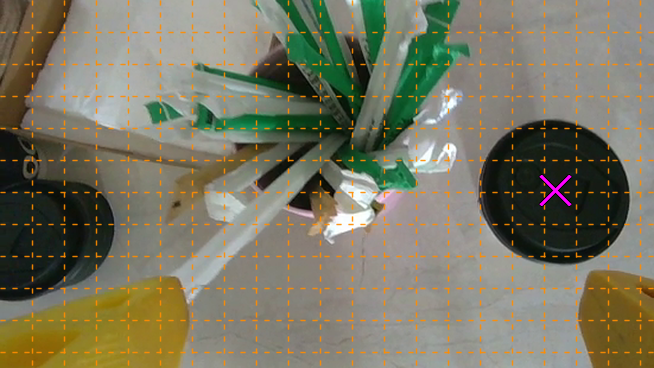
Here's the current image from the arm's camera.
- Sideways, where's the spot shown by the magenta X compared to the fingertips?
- 104 mm to the right or so.
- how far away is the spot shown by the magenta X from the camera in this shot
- It's about 275 mm away.
